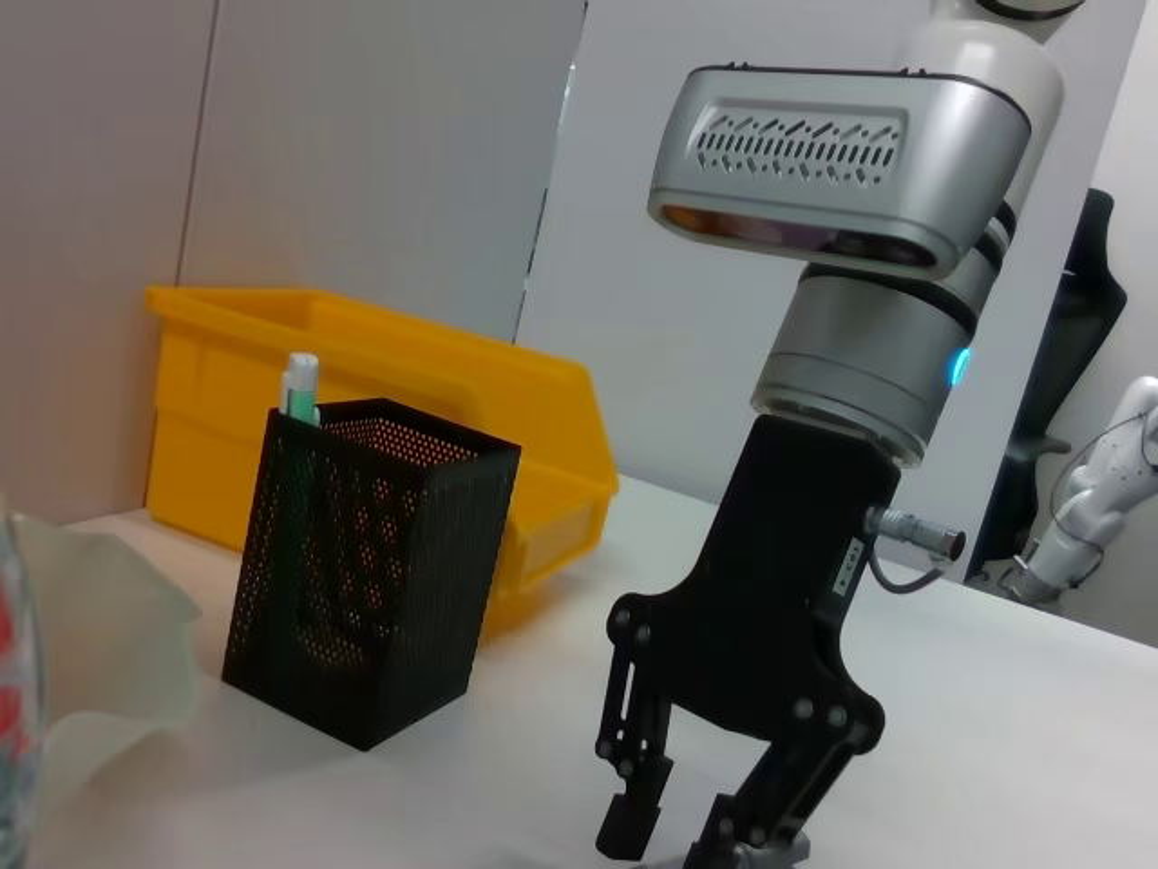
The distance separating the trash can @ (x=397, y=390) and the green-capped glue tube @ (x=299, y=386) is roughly 8.6 centimetres.
